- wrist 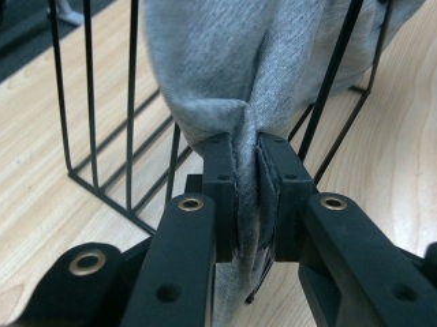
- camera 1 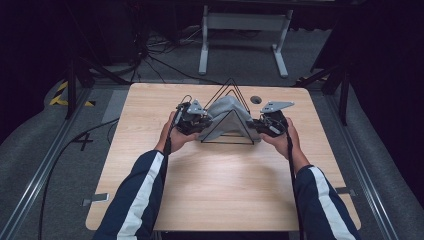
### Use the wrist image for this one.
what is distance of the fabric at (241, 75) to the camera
12.5cm

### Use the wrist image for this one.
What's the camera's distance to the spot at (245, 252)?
10.0cm

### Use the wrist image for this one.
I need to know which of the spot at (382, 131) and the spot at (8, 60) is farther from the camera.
The spot at (8, 60)

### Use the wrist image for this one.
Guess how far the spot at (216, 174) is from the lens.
8.6cm

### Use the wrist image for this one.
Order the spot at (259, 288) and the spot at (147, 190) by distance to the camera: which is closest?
The spot at (259, 288)

